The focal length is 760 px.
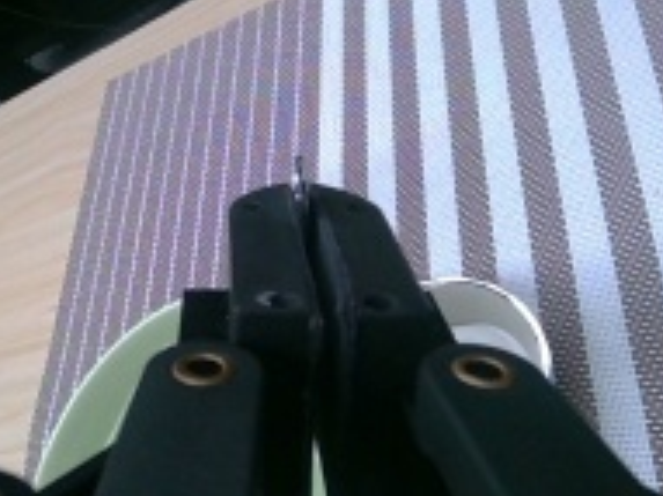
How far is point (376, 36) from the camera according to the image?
325mm

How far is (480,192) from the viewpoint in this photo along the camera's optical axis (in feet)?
0.871

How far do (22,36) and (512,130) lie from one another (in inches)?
62.27

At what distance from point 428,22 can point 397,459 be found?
259 millimetres

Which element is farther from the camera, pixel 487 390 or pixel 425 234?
pixel 425 234

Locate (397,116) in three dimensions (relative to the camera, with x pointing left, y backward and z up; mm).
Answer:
(-25, -300, 52)

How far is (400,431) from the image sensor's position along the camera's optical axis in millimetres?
80

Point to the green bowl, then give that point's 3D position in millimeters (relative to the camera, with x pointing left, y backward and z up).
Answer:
[112,383], at (67, -227, -41)

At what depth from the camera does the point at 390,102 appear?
0.304 metres

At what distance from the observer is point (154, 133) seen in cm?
38.4

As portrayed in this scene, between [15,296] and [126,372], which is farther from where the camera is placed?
[15,296]

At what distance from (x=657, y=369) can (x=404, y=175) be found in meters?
0.109

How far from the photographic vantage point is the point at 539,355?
21.3 centimetres

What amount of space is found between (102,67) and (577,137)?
0.977 feet

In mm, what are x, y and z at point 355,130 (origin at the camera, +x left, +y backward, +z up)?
(-9, -308, 48)

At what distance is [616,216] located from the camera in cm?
23.7

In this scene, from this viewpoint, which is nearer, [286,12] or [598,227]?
[598,227]

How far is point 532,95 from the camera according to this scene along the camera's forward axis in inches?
10.66
